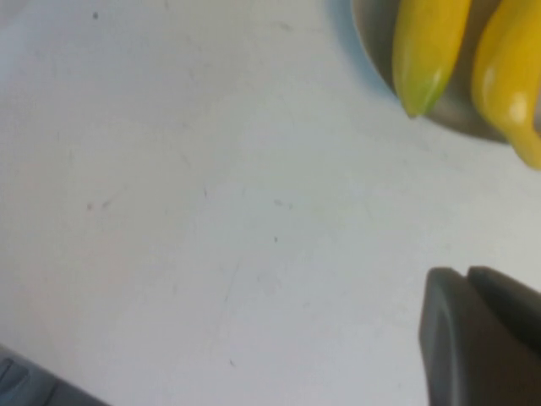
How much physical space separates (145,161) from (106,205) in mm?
41

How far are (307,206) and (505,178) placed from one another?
12.0 cm

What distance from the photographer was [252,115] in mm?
325

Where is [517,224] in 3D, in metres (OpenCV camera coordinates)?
(0.150, 0.006, 0.312)

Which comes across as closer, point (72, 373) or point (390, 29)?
point (390, 29)

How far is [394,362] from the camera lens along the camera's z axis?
333 mm

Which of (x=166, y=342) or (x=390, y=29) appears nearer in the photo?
(x=390, y=29)

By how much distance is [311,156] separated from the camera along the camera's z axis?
32.4 cm

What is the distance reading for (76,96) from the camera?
0.340 meters

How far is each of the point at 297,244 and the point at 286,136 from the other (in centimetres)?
6.9

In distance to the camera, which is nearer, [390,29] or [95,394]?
[390,29]

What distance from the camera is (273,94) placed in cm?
32.2

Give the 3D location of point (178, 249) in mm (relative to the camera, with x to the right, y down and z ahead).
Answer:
(-60, 24, 344)

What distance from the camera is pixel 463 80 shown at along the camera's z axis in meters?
0.296

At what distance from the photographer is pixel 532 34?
250 mm

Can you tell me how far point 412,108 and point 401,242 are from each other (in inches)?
3.39

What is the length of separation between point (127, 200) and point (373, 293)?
17.3cm

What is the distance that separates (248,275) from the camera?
33.9 cm

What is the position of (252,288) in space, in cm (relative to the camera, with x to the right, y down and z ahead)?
(-1.1, 5.0, 34.0)

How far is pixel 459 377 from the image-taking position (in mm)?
76
